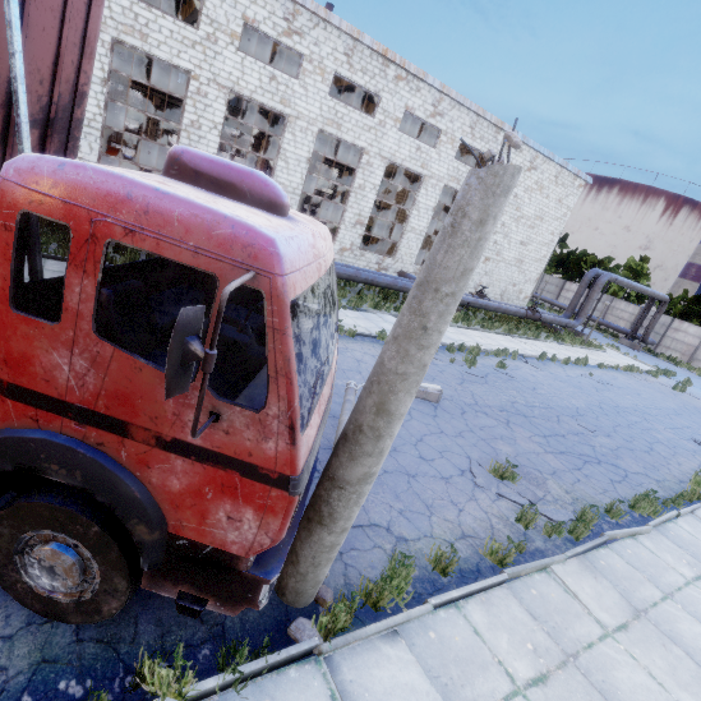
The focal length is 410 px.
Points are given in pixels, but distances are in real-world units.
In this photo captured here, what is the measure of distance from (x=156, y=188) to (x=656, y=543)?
402 inches

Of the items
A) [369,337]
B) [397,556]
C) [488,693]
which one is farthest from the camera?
[369,337]

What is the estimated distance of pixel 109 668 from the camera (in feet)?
10.9

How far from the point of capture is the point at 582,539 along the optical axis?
24.2 feet

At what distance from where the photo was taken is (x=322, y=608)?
4483mm

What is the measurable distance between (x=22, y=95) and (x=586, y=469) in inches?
477

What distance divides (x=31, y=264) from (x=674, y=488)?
46.7 ft

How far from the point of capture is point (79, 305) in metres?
2.42

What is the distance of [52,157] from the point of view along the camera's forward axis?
2.28 metres

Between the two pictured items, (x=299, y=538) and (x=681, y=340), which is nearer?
(x=299, y=538)

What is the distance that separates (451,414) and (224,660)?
26.4 feet

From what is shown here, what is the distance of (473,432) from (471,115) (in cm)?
2128

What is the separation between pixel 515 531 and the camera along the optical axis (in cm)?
695

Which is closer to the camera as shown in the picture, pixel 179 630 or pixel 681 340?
pixel 179 630

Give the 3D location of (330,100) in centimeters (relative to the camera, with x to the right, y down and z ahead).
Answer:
(-102, -1211, 1951)

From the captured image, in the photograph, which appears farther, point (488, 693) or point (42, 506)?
point (488, 693)

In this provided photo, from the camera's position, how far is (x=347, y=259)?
947 inches

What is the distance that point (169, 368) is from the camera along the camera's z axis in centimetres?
205

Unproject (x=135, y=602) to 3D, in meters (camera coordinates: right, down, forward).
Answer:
(-2.06, 2.40, 3.86)

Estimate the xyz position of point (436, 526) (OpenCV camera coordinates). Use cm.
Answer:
(130, 270, 638)

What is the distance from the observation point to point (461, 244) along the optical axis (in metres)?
3.34

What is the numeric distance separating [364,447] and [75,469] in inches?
90.6

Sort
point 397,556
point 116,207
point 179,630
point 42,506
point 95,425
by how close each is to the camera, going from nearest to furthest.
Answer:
1. point 116,207
2. point 95,425
3. point 42,506
4. point 179,630
5. point 397,556
